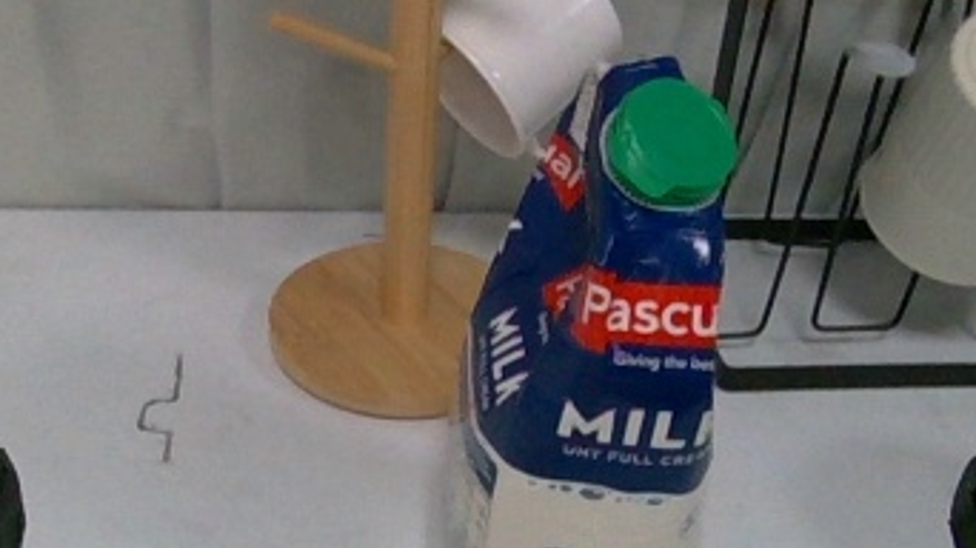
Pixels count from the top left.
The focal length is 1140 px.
Give your best guess for how wide the green cap is. Give it in centimetres. Tell me briefly.
The green cap measures 3.0 centimetres across.
Estimate depth: the green cap. Give it in centimetres. Tell me briefly.
The scene depth at the green cap is 27.2 centimetres.
From this vantage point, how far off is the small white mug at (x=529, y=27)? Give it in centimetres. Answer in a sentence.
The small white mug at (x=529, y=27) has a depth from the camera of 46.6 centimetres.
